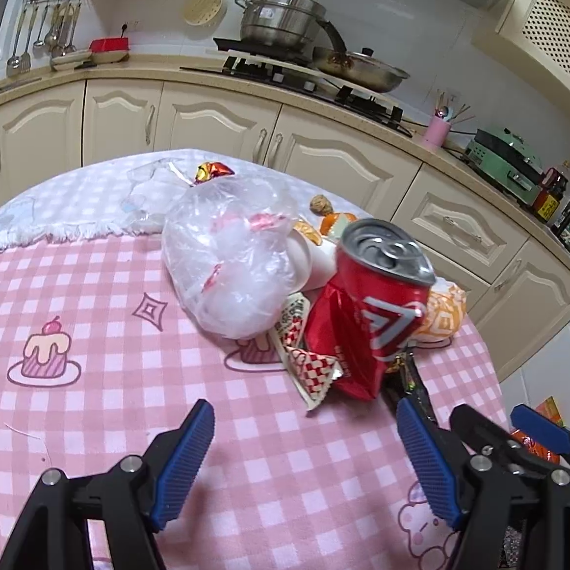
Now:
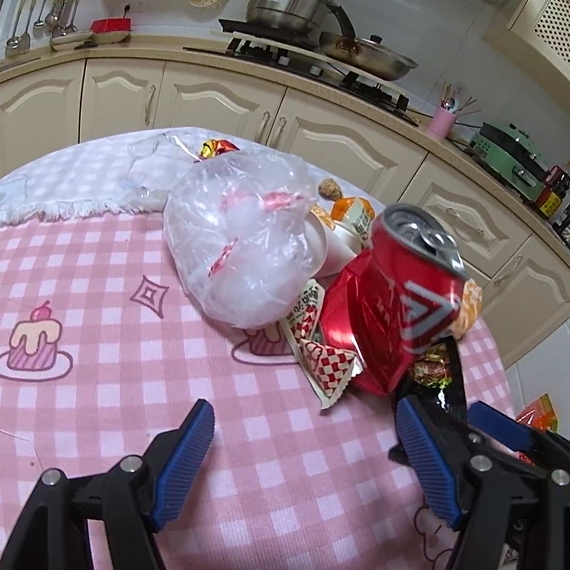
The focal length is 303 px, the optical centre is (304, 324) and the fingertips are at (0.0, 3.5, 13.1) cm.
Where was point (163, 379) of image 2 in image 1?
[161, 385]
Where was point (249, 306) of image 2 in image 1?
[237, 318]
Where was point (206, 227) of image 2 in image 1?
[199, 248]
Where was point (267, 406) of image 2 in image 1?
[256, 409]
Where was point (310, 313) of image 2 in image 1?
[295, 323]
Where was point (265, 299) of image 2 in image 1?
[251, 312]
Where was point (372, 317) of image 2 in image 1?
[352, 327]
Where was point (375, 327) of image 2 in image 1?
[356, 337]
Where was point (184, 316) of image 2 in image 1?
[181, 329]
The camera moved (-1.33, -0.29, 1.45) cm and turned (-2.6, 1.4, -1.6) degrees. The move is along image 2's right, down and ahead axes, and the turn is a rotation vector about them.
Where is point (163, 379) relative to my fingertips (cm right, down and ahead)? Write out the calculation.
Same point in image 1: (161, 385)
Lens distortion: too large to triangulate
Depth by eye ≈ 13.9 cm
Right of the camera ≈ -7.1 cm
Down from the camera ≈ 2.8 cm
From the fingertips = (right, down, depth) − fingertips = (-7.1, 2.8, 13.9) − (0.0, 3.5, 13.1) = (-7.1, -0.7, 0.8) cm
Would the fingertips close on that exact spot? no
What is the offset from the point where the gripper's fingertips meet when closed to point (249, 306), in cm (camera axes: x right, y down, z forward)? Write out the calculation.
Same point in image 1: (237, 318)
Lens distortion: small
Corrected for the turn = (237, 318) rotated by (2.6, -1.4, 1.6) degrees = (229, 302)
Parallax in x = 229 − 249 = -20 px
Pixels from centre = 229 − 304 = -75 px
Depth = (focal length × move right − pixels from centre × move ahead) ÷ parallax = (303 × (-1.33) − (-75) × 1.45) ÷ (-20) = (-402.99 − (-108.75)) ÷ (-20) = -294.24 ÷ (-20) = 14.7 cm
Right of the camera = (x − centre x) × depth ÷ focal length = (249 − 304) × 14.7 ÷ 303 = -2.7 cm
Down from the camera = (y − centre y) × depth ÷ focal length = (306 − 324) × 14.7 ÷ 303 = -0.9 cm
From the fingertips = (right, down, depth) − fingertips = (-2.7, -0.9, 14.7) − (0.0, 3.5, 13.1) = (-2.7, -4.4, 1.6) cm
Would the fingertips close on that exact spot? no
